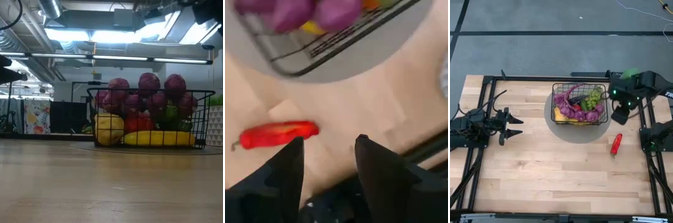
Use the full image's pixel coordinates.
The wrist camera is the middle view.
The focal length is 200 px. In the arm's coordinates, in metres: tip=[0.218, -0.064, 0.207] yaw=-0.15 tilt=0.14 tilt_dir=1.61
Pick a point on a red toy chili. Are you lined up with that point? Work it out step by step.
Red toy chili: pixel (277, 134)
Where the gripper would land: (322, 93)
Error right in the image ≈ -0.070 m
Error up in the image ≈ -0.062 m
Image right, in the arm's axes = (cos(yaw), sin(yaw)) = (cos(-0.15), sin(-0.15)) = (0.989, -0.149)
Image up, in the arm's axes = (-sin(yaw), cos(yaw)) = (0.149, 0.989)
Move = error right · image right + error up · image up = -0.070 · (0.989, -0.149) + (-0.062) · (0.149, 0.989) = (-0.078, -0.051) m
Target = tip + move = (0.218, -0.064) + (-0.078, -0.051) = (0.140, -0.115) m
Distance to move = √((-0.078)² + (-0.051)²) = 0.093 m
Lined up (within 0.02 m)? 0.093 ≥ 0.02, so no
